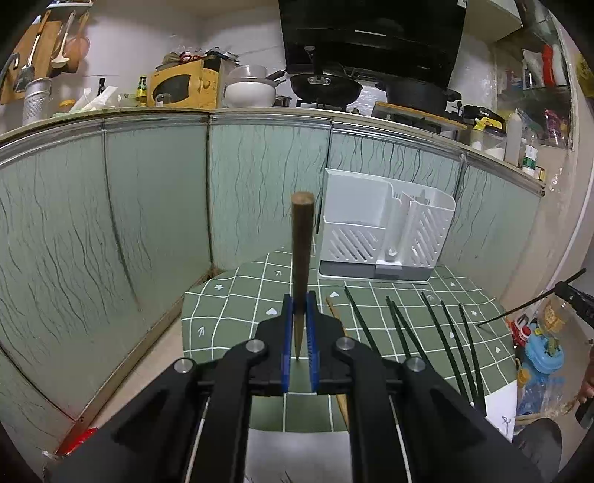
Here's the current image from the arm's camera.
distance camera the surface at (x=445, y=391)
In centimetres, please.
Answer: Depth: 4.9 centimetres.
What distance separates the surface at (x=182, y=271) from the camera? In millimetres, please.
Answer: It's 794 millimetres away.
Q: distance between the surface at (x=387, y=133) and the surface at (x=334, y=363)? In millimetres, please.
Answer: I'd say 711 millimetres.
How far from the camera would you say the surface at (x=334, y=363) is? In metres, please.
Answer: That's 0.073 metres.
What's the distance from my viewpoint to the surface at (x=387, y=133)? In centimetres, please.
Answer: About 60.5 centimetres from the camera.
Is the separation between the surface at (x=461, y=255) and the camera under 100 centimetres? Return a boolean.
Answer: true
